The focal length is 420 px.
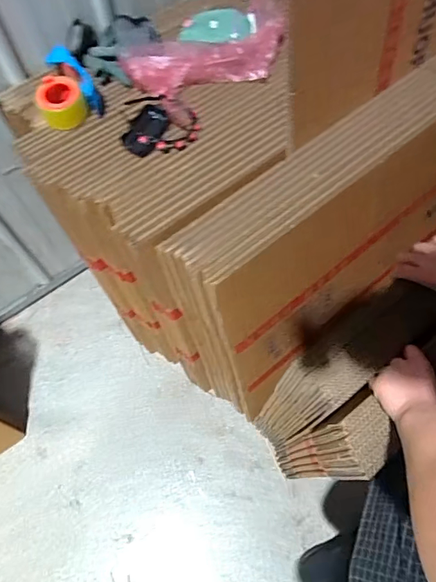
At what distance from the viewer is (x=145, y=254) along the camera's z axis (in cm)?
75.9

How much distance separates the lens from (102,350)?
1.45m

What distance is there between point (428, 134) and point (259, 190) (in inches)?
15.37

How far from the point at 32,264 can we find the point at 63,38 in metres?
0.71

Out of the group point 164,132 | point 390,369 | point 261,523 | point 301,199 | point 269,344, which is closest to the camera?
point 390,369

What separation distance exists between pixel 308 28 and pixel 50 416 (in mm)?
1248

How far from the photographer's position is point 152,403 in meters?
1.36

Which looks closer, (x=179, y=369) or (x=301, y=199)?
(x=301, y=199)

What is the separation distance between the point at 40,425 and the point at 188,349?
576mm

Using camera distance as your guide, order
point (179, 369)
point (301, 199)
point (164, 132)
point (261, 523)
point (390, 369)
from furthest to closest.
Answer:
point (179, 369), point (261, 523), point (164, 132), point (301, 199), point (390, 369)

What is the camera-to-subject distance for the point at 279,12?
3.222 ft

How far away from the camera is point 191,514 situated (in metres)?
1.19

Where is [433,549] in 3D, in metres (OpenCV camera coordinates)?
(0.172, 0.206, 0.340)

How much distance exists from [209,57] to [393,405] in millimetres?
798

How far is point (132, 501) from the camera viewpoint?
120.5cm

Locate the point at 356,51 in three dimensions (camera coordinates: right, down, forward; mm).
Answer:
(271, -467, 831)

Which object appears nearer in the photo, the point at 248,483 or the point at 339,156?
the point at 339,156

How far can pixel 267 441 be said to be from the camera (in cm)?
128.2

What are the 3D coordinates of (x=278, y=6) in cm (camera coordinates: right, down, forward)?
(14.2, -67.2, 100.6)

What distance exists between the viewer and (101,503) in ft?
3.93

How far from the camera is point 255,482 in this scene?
1.24m

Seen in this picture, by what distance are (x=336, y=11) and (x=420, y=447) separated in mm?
702

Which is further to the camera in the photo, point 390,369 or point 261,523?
point 261,523
